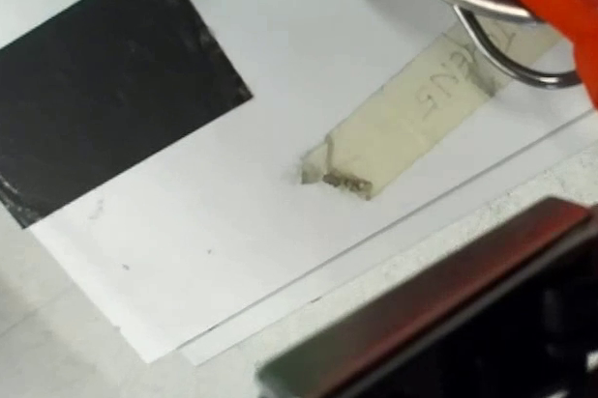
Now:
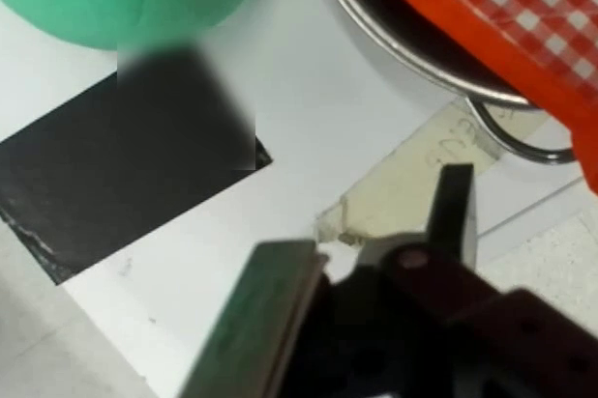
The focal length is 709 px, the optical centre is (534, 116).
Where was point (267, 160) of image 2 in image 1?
[247, 95]
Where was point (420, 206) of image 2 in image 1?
[409, 146]
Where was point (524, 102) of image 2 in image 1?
[524, 15]
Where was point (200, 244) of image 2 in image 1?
[176, 186]
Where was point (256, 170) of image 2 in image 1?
[236, 105]
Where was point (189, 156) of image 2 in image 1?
[163, 91]
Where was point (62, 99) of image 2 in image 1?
[26, 26]
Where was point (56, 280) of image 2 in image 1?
[23, 224]
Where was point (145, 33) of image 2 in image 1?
out of view
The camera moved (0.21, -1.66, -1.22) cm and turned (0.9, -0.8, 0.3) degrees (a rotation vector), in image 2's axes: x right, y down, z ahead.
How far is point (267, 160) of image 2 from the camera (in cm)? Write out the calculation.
Match in image 1: (247, 95)
Lens distortion: small
Without the rotation = (247, 95) rotated by (-0.9, 0.8, -0.3) degrees = (258, 108)
Shift in y = 108 - 160 = -52 px
Pixels from centre = 108 - 116 = -8 px
Depth = (focal length * move down - pixels from centre * move ahead) / shift = (709 * (-1.66) - (-8) * (-1.22)) / (-52) = (-1176.94 - 9.76) / (-52) = -1186.7 / (-52) = 22.8 cm
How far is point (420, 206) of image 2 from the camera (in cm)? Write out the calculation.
Match in image 1: (409, 146)
Lens distortion: small
Without the rotation = (409, 146) rotated by (-0.9, 0.8, -0.3) degrees = (419, 158)
Shift in y = 158 - 206 = -48 px
Pixels from centre = 158 - 116 = 42 px
Depth = (focal length * move down - pixels from centre * move ahead) / shift = (709 * (-1.66) - 42 * (-1.22)) / (-48) = (-1176.94 - (-51.24)) / (-48) = -1125.7 / (-48) = 23.5 cm
